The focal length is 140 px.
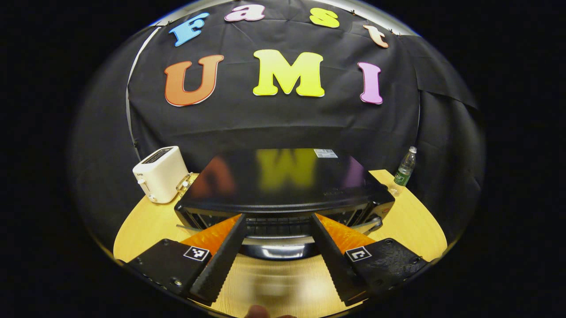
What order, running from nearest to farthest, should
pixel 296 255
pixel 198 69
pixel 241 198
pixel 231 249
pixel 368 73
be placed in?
1. pixel 231 249
2. pixel 241 198
3. pixel 296 255
4. pixel 198 69
5. pixel 368 73

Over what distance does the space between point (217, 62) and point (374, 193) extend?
0.717 m

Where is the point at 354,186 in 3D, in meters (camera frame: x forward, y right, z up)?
(0.178, 0.100, -0.038)

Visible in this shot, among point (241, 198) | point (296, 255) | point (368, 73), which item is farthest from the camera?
point (368, 73)

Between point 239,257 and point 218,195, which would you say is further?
point 239,257

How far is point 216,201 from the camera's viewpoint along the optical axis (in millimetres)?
149

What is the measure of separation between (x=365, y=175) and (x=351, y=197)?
0.244 feet

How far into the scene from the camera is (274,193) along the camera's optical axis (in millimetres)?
167

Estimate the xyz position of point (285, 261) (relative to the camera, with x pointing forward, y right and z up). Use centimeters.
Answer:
(21.9, 0.6, -22.7)

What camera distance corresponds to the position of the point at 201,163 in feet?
1.898

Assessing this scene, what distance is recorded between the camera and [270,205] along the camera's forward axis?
0.148m

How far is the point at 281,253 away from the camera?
0.698 feet

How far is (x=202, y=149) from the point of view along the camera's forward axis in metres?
0.556

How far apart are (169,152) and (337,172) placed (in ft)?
1.676

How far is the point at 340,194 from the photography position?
6.37 inches

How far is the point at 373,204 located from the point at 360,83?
2.209 feet

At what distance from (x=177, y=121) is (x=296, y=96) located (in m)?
0.544

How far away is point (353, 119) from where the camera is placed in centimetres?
59.3

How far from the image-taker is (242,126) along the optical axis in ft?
1.820

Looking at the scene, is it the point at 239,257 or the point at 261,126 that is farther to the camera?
the point at 261,126

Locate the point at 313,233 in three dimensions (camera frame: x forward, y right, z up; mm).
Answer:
(126, 32, -83)

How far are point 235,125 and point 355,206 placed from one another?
21.45 inches
